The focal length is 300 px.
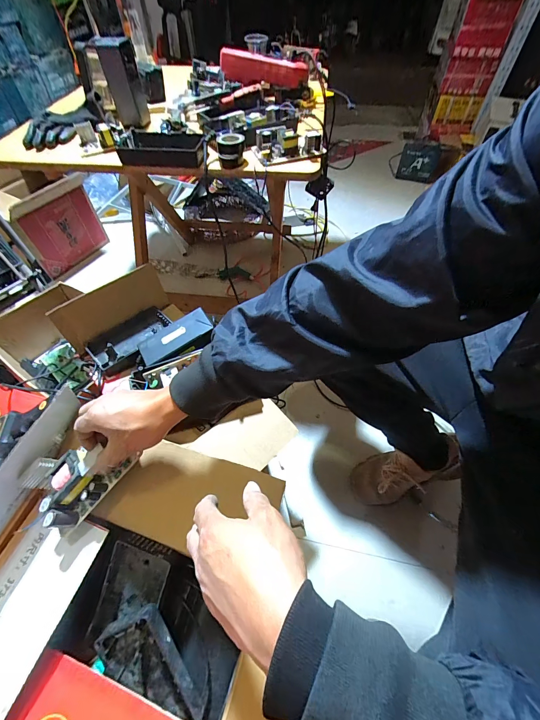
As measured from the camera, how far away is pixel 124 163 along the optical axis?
53.9cm

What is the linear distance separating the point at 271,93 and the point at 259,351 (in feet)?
2.299

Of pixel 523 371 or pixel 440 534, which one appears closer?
pixel 523 371

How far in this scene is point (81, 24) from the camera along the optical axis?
3.814ft

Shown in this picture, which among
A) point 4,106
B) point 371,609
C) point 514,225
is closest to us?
point 514,225

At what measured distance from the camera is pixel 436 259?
0.209 metres

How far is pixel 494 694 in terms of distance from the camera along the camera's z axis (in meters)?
0.156

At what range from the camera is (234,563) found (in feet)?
0.734

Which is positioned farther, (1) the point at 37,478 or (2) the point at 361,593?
(2) the point at 361,593

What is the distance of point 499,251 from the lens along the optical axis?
189 mm

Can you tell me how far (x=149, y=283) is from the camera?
2.141ft

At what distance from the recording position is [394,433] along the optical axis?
2.030ft

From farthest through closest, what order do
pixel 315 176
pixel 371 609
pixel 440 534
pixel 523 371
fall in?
pixel 440 534 > pixel 371 609 > pixel 315 176 > pixel 523 371

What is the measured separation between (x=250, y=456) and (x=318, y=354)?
1.011 feet

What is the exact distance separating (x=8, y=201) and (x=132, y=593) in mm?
1255

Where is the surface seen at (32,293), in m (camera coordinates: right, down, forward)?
(-0.740, -0.206, 0.947)

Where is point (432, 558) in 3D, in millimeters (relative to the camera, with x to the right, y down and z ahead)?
(351, 430, 660)

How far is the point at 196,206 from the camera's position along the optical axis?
1335 mm

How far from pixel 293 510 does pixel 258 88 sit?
3.011ft

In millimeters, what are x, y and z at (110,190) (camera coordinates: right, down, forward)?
(-723, -768, 1382)

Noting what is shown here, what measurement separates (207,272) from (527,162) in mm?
1121

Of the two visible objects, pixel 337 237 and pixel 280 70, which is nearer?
pixel 280 70

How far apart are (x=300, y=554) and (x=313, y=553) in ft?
1.747
